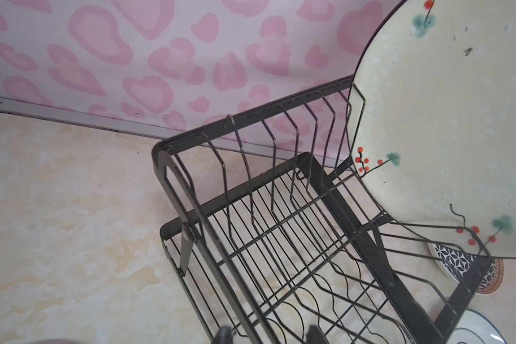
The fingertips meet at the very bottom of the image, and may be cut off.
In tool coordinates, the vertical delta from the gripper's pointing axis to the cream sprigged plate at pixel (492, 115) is 2.4 inches up.
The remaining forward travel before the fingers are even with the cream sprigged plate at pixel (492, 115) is 4.6 inches.
